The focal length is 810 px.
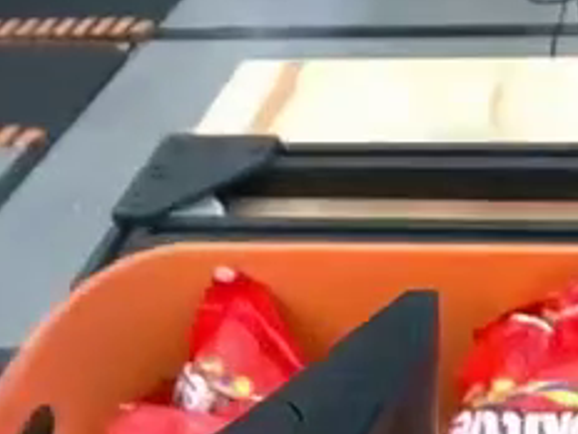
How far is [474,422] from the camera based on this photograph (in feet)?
0.62

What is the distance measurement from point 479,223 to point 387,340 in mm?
269

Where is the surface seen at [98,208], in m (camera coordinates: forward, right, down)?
(1.898, -0.391, -0.022)

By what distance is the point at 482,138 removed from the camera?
1.335 feet

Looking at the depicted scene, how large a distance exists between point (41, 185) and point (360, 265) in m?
1.85

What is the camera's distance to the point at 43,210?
1936 mm

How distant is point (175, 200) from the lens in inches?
15.29

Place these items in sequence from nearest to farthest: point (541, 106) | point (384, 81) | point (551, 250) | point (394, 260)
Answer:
1. point (551, 250)
2. point (394, 260)
3. point (541, 106)
4. point (384, 81)

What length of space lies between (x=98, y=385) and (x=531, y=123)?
0.25 m

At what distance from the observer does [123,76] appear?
91.86 inches

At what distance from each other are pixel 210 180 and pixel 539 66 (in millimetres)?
195

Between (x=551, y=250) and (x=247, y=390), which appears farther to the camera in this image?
(x=247, y=390)

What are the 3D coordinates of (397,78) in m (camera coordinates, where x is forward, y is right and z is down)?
(0.468, 0.064, -0.081)

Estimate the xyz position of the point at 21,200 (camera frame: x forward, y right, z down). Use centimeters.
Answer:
(198.0, -56.7, -3.9)

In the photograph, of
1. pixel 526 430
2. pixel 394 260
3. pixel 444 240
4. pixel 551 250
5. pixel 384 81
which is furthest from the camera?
pixel 384 81

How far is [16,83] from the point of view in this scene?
2419mm

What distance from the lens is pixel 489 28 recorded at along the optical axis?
2.09 metres

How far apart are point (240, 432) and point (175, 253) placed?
0.658ft

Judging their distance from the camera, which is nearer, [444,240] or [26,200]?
[444,240]

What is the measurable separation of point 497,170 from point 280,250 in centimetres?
14.3

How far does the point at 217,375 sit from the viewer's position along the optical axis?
25.8cm

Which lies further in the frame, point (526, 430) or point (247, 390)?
point (247, 390)

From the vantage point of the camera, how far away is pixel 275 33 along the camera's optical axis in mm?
2329
